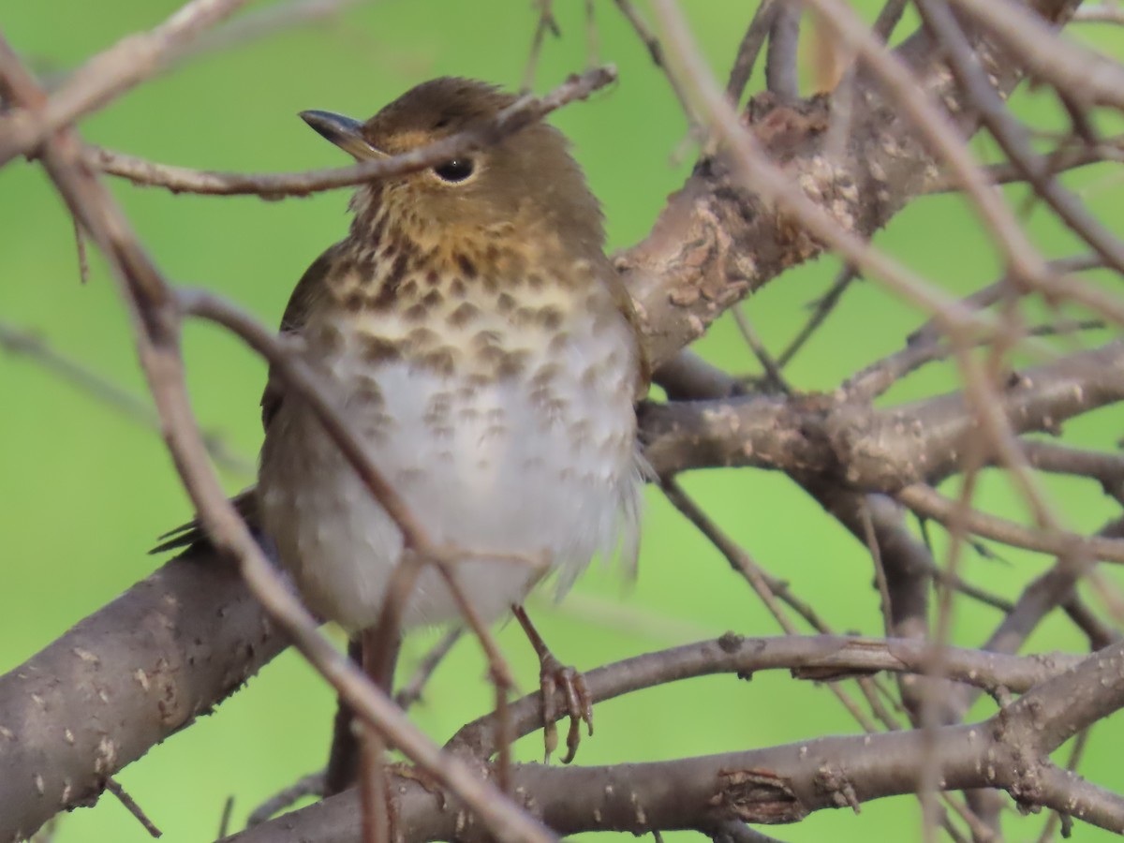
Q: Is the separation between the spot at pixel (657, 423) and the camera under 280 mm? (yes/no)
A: no
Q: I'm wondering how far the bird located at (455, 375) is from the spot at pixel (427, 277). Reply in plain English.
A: Estimated: 20 mm.
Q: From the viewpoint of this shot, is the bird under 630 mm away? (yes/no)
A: yes
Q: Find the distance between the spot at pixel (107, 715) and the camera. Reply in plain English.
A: 400 mm, roughly.
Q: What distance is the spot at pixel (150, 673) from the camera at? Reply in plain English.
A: That's 412 mm.
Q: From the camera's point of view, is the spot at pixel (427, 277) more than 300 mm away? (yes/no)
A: yes
